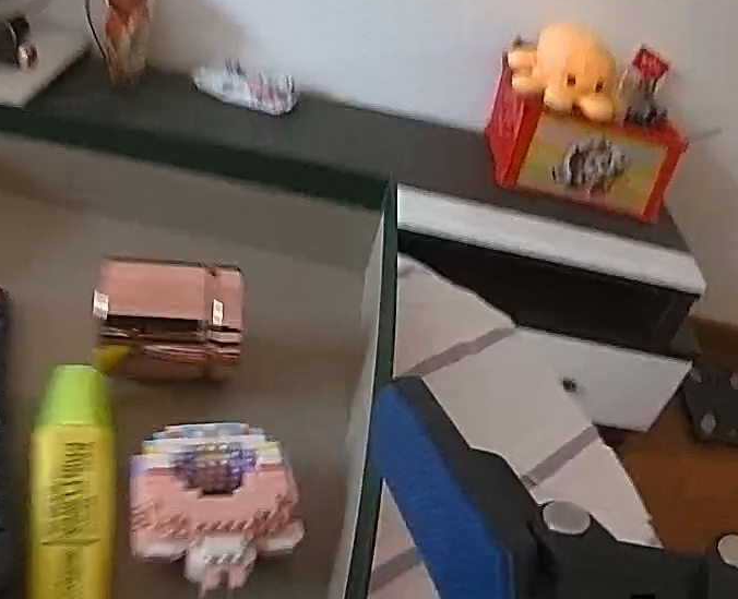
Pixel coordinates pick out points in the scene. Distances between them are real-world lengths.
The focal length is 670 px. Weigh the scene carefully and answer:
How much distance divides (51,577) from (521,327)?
0.948 m

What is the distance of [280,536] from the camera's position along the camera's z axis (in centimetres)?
19.8

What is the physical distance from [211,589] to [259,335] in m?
0.122

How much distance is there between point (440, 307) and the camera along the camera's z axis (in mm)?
335

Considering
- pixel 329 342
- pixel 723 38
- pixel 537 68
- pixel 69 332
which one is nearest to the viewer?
pixel 69 332

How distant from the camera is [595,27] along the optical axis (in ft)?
3.785

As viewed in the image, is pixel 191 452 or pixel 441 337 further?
pixel 441 337

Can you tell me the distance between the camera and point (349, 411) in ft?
0.884

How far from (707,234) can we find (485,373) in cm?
135.9

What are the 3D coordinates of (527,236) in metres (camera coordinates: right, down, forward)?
(0.250, -0.090, 1.025)

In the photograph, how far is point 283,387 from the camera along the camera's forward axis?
27.3cm

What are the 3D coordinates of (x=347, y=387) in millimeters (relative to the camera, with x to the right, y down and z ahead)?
(-8, 37, 281)

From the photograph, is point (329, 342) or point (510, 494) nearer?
point (510, 494)

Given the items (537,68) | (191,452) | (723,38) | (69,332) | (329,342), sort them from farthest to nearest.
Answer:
(723,38), (537,68), (329,342), (69,332), (191,452)

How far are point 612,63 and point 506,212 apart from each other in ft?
1.023

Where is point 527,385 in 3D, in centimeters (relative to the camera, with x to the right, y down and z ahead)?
(7.5, 4.0, 30.8)

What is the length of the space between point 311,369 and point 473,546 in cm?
20.4

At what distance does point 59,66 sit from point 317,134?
0.478 m

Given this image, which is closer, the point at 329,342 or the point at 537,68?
the point at 329,342

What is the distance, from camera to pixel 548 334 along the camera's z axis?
3.501ft

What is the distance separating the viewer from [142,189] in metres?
0.313

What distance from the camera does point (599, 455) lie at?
28.6 centimetres

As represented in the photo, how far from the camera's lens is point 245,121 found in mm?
1092
